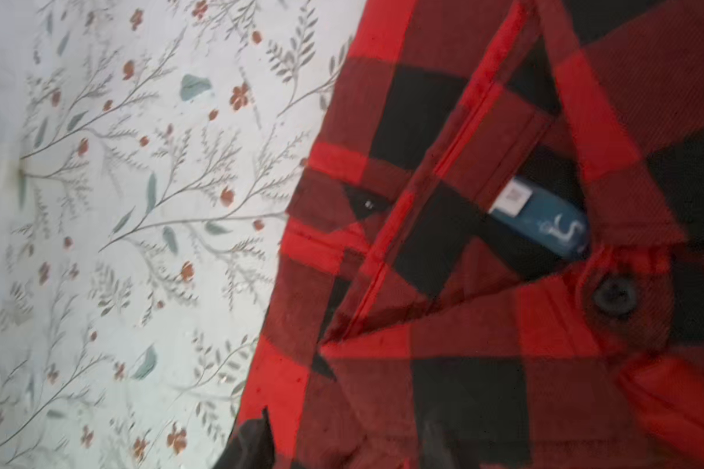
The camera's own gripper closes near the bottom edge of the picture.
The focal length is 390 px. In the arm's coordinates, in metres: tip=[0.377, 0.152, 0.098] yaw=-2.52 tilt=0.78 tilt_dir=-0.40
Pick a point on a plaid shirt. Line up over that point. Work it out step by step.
Plaid shirt: at (638, 123)
Going straight down, the gripper lands at: (417, 396)
Gap right in the picture ≈ 0.075 m
Gap up in the picture ≈ 0.084 m
Picture right, in the arm's axes = (cos(yaw), sin(yaw)) = (cos(-2.52), sin(-2.52)) = (-0.813, -0.582)
Picture up, in the arm's axes = (-sin(yaw), cos(yaw)) = (0.582, -0.813)
Move = gap right × picture right + gap up × picture up = 0.075 × (-0.813, -0.582) + 0.084 × (0.582, -0.813) = (-0.012, -0.112) m
Target = tip + move = (0.377, 0.152) + (-0.012, -0.112) = (0.365, 0.040) m
Distance to move = √((-0.012)² + (-0.112)²) = 0.113 m
Lined up already (within 0.02 m)? 0.113 ≥ 0.02, so no
